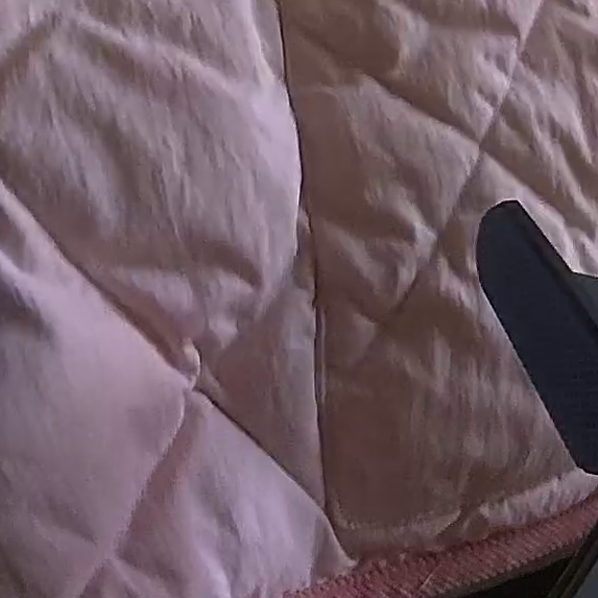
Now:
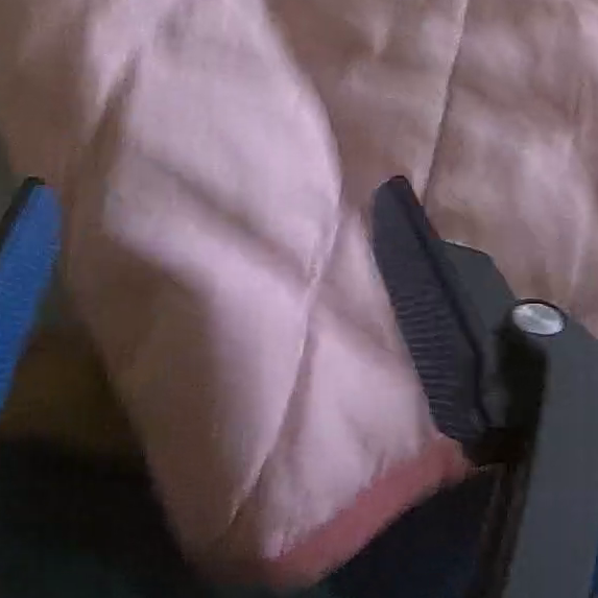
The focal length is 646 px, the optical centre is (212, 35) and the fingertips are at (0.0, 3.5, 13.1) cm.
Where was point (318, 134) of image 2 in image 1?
[285, 158]
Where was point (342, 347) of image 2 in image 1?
[227, 444]
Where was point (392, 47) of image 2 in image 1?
[423, 67]
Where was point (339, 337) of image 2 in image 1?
[225, 431]
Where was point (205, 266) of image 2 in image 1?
[55, 310]
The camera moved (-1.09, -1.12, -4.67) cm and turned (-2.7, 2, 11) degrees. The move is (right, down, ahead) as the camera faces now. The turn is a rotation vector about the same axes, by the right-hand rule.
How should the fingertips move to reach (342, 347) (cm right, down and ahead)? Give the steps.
Match in image 1: (227, 444)
Lens distortion: too large to triangulate
Estimated depth ≈ 14.7 cm
Right of the camera ≈ 3.3 cm
Down from the camera ≈ 7.9 cm
Offset = (right, down, depth) − fingertips = (3.3, 7.9, 14.7) − (0.0, 3.5, 13.1) = (3.3, 4.4, 1.6) cm
Is that point where the fingertips would close? no
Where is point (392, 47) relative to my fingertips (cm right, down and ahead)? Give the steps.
Match in image 1: (423, 67)
Lens distortion: small
Corrected for the turn = (423, 67) rotated by (2.7, -2, -11) degrees = (398, -2)
Disparity in y = -2 − 47 = -49 px
Pixels from centre = -2 − 35 = -37 px
Depth = (focal length × move down − pixels from centre × move ahead) ÷ disparity = (646 × (-1.12) − (-37) × (-4.67)) ÷ (-49) = (-723.52 − 172.79) ÷ (-49) = -896.31 ÷ (-49) = 18.3 cm
Right of the camera ≈ 5.3 cm
Down from the camera ≈ 0.3 cm
Offset = (right, down, depth) − fingertips = (5.3, 0.3, 18.3) − (0.0, 3.5, 13.1) = (5.3, -3.2, 5.2) cm
Is that point where the fingertips would close? no
